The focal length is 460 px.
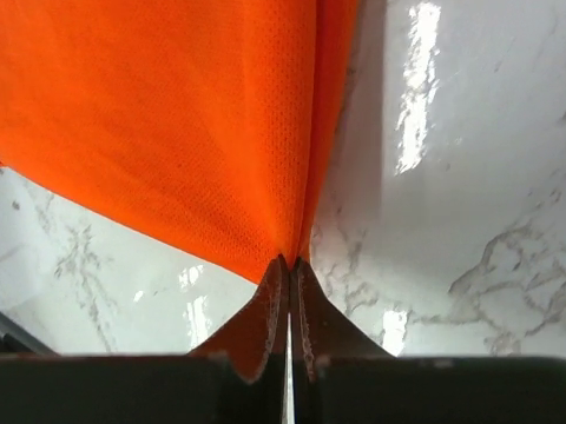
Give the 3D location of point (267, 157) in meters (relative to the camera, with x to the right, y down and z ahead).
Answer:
(-0.005, -0.016, 0.137)

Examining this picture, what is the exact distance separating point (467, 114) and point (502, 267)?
0.04 metres

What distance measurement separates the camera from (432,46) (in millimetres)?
118

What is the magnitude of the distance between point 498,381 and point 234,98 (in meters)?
0.13

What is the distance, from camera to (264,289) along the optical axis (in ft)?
0.38

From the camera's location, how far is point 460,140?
0.12 m

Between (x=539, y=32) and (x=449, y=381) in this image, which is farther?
(x=539, y=32)

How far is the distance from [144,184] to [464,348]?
13.4cm

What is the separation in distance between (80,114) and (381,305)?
14.8 centimetres

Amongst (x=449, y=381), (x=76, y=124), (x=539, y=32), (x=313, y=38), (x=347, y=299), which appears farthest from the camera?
(x=76, y=124)

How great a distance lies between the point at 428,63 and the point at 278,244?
69 mm

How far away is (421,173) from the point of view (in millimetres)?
133

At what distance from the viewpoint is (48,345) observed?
1.294 ft

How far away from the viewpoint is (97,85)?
0.19 metres

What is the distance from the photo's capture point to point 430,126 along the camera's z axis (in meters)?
0.13

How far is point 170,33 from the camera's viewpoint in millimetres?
157

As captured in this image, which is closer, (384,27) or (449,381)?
(449,381)

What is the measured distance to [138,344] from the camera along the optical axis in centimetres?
28.8

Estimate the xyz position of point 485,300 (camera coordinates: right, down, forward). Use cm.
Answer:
(6.1, 2.7, 13.6)

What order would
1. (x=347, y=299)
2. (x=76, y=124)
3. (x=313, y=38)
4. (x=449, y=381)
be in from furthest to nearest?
(x=76, y=124)
(x=347, y=299)
(x=313, y=38)
(x=449, y=381)

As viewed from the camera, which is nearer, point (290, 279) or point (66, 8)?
point (290, 279)

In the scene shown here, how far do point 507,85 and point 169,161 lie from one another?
0.12 meters

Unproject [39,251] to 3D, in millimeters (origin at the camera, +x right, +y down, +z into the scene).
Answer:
(-170, 28, 325)
